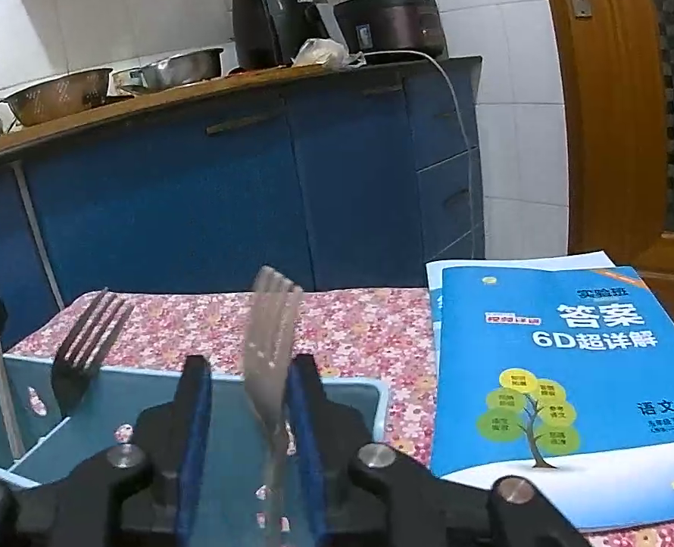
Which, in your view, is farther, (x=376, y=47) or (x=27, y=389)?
(x=376, y=47)

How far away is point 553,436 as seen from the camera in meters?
0.219

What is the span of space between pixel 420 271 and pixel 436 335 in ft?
2.951

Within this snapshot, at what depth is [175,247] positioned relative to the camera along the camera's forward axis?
0.685 m

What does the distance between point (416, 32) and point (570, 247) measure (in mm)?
762

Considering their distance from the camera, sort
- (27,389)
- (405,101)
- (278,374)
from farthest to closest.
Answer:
(405,101), (27,389), (278,374)

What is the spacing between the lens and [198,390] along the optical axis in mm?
100

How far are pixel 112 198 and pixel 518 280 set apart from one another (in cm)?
52.7

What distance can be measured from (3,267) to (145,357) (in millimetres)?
309

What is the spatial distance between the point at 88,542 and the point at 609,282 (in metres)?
0.423

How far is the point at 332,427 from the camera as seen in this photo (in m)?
0.092

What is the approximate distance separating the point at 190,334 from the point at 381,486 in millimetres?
344

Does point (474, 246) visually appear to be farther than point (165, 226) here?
Yes

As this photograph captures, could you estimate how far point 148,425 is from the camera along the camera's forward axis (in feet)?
0.284

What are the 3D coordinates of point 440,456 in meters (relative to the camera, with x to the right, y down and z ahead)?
(0.055, 0.092, 0.220)

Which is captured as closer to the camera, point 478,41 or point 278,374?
point 278,374

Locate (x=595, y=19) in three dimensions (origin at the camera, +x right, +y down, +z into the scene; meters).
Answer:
(0.672, -0.595, 0.891)

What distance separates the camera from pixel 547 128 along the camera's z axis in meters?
1.221

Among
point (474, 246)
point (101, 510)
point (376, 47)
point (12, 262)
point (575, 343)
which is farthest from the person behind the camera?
point (474, 246)

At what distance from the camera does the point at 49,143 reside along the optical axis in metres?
0.499

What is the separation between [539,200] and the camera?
132.9 cm

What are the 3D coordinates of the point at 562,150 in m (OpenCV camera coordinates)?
(0.675, -0.343, 1.219)

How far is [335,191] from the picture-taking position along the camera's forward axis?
3.036 feet
